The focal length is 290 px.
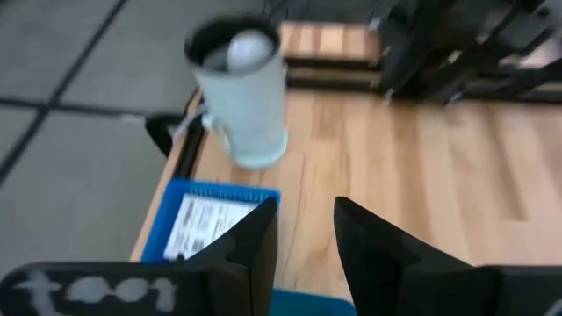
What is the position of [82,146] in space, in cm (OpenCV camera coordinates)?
(-105.2, -8.1, 147.5)

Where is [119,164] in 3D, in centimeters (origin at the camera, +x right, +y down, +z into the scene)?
(-81.3, 1.5, 141.0)

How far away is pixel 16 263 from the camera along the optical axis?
1191mm

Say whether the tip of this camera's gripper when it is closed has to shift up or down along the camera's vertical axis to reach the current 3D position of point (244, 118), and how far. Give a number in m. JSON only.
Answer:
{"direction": "up", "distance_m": 0.069}

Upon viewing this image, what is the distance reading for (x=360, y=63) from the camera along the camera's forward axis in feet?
1.72

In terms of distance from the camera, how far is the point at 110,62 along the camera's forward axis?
1.78 meters

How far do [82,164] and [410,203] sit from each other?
1.56 m

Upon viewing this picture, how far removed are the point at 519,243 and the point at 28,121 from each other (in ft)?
7.00

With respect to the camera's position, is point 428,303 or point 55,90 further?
point 55,90

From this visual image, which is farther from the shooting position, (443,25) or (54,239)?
(54,239)

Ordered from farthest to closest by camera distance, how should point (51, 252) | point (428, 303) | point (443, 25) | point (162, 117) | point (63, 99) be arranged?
point (63, 99) > point (51, 252) > point (162, 117) > point (443, 25) > point (428, 303)

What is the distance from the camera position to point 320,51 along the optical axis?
559 millimetres

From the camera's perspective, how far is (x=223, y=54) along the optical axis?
0.33m

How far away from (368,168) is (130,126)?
4.789ft

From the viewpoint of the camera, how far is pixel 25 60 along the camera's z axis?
5.943 feet

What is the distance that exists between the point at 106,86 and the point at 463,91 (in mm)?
1840

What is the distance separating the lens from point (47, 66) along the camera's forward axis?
177.9 centimetres

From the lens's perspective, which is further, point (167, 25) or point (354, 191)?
point (167, 25)

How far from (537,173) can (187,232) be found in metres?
0.51

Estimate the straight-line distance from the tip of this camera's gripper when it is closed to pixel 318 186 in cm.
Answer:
31.8

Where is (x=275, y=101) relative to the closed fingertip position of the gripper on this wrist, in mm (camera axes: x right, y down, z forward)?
(-19, -89, 220)

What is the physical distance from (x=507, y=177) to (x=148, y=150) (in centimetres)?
144.3

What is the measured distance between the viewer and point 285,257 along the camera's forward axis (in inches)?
14.64

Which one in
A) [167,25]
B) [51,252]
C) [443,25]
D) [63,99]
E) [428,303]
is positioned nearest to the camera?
[428,303]

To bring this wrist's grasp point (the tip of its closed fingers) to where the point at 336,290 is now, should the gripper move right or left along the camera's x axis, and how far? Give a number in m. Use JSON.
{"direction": "right", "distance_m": 0.057}

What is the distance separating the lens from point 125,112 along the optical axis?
1.57 m

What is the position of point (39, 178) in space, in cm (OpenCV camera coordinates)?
(-120.8, 8.4, 139.3)
